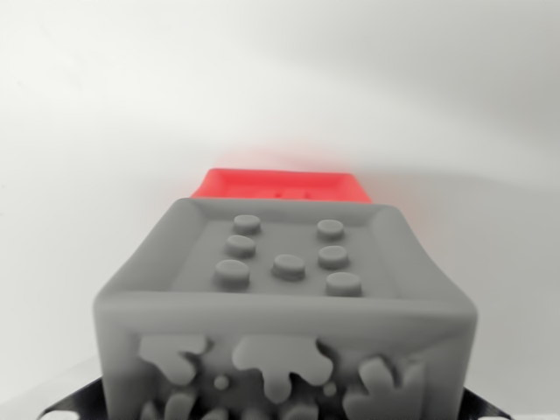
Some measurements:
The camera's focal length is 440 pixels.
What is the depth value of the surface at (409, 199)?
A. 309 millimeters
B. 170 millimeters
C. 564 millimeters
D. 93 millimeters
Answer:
B. 170 millimeters
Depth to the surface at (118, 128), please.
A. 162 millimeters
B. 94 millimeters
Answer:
A. 162 millimeters
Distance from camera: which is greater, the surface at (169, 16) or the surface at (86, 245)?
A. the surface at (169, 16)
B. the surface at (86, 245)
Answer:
B. the surface at (86, 245)
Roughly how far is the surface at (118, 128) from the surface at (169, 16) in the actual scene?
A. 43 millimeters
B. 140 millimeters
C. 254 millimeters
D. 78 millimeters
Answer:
A. 43 millimeters
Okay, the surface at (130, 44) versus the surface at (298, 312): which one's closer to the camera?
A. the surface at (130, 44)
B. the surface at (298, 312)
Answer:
B. the surface at (298, 312)
